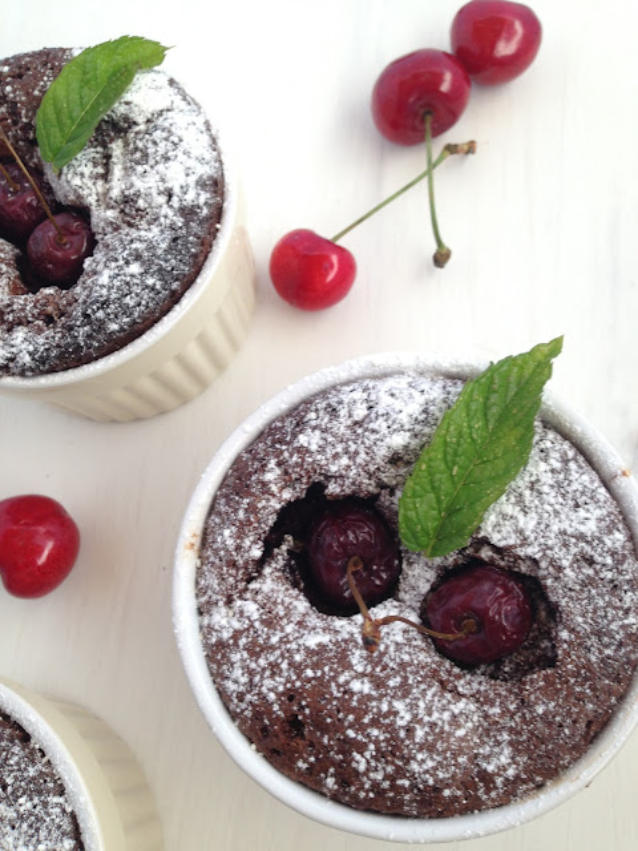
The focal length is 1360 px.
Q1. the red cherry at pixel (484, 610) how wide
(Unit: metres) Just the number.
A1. 0.020

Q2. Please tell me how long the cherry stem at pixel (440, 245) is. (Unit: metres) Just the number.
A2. 0.038

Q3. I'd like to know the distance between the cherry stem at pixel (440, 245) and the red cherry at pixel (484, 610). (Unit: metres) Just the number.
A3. 0.106

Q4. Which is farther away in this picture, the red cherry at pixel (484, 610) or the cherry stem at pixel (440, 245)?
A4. cherry stem

